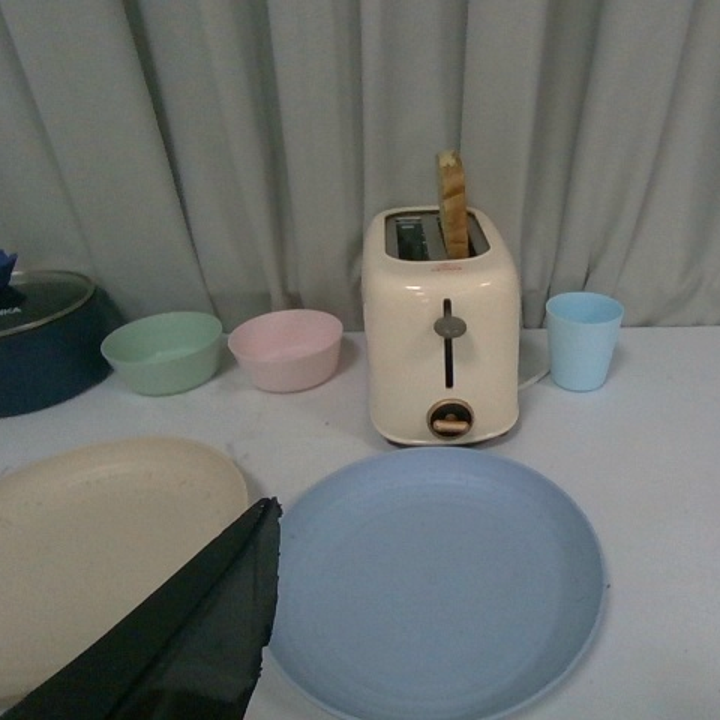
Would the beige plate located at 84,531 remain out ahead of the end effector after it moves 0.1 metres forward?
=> yes
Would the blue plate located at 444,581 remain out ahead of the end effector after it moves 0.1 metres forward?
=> yes
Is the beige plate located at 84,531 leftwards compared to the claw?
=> yes
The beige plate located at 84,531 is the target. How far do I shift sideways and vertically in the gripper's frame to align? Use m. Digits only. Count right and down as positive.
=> -0.278, 0.254
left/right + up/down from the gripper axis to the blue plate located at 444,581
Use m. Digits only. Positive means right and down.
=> -0.013, 0.256
